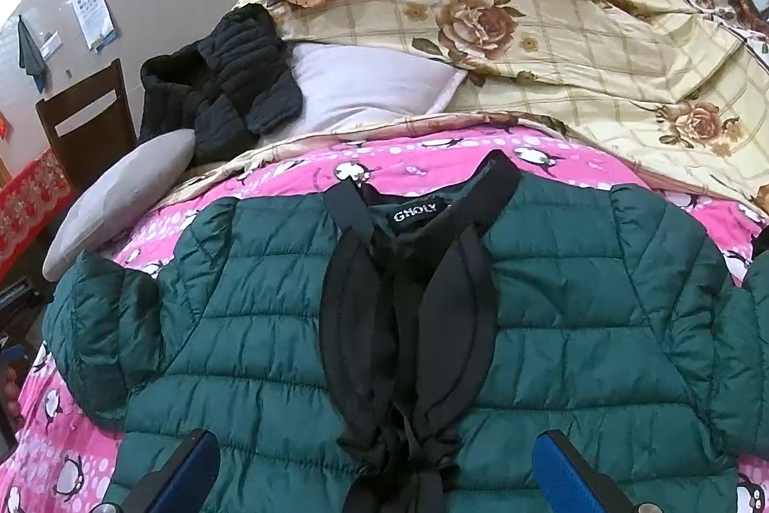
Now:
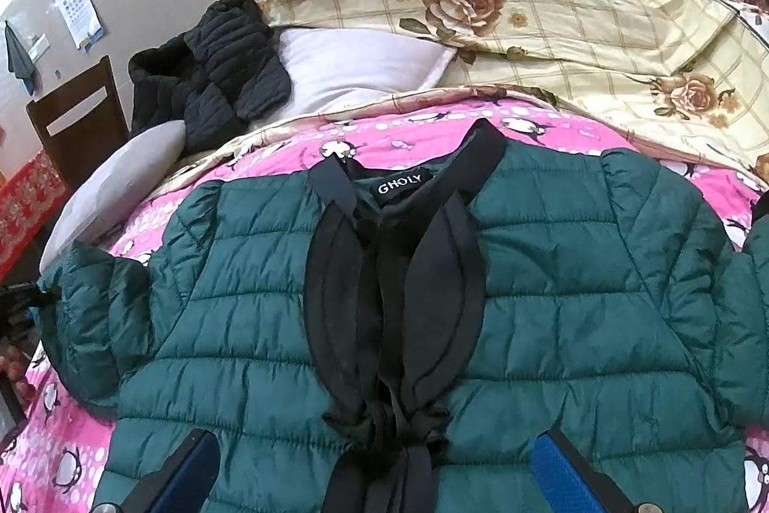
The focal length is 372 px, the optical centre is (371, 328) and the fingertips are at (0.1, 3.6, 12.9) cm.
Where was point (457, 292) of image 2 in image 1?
[469, 323]
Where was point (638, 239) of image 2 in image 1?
[643, 276]
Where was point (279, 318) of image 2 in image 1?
[294, 341]
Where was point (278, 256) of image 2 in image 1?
[294, 279]
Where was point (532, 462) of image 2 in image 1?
[535, 474]
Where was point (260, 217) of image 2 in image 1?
[275, 238]
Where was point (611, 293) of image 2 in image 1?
[616, 327]
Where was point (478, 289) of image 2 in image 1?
[490, 320]
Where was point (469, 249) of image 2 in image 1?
[482, 280]
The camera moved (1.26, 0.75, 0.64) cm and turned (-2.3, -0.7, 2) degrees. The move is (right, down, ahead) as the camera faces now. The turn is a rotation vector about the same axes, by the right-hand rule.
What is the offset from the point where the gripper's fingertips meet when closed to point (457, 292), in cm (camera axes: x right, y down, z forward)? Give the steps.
Same point in image 1: (469, 323)
Lens distortion: small
Without the rotation = (469, 323) rotated by (2.3, 0.7, -2) degrees = (474, 304)
Parallax in x = 474 − 457 = 17 px
Pixels from centre = 474 − 371 = 103 px
Depth = (focal length × move right − pixels from centre × move ahead) / parallax = (372 × 1.26 − 103 × 0.64) / 17 = (468.72 − 65.92) / 17 = 402.8 / 17 = 23.7 cm
Right of the camera = (x − centre x) × depth / focal length = (457 − 371) × 23.7 / 372 = 5.5 cm
Down from the camera = (y − centre y) × depth / focal length = (292 − 328) × 23.7 / 372 = -2.3 cm
From the fingertips = (right, down, depth) − fingertips = (5.5, -2.3, 23.7) − (0.1, 3.6, 12.9) = (5.4, -5.9, 10.8) cm
Between the fingers? no
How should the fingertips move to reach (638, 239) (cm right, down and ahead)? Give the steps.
Same point in image 1: (643, 276)
Lens distortion: too large to triangulate
Depth by eye ≈ 19.9 cm
Right of the camera ≈ 18.2 cm
Down from the camera ≈ -6.0 cm
From the fingertips = (right, down, depth) − fingertips = (18.2, -6.0, 19.9) − (0.1, 3.6, 12.9) = (18.1, -9.6, 7.0) cm
Between the fingers? no
